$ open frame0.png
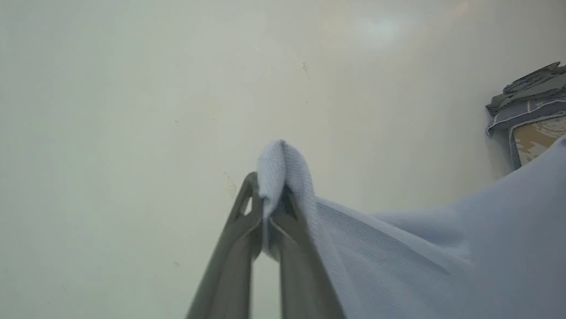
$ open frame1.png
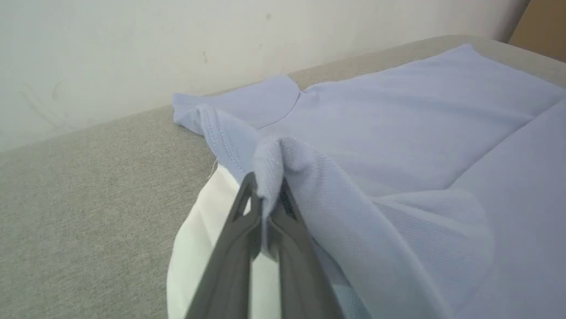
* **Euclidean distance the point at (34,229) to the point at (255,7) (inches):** 16.2
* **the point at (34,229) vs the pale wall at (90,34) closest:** point at (34,229)
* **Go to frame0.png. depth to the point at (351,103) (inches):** 30.3
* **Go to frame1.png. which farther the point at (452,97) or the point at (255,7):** point at (255,7)
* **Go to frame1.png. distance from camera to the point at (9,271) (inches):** 6.6
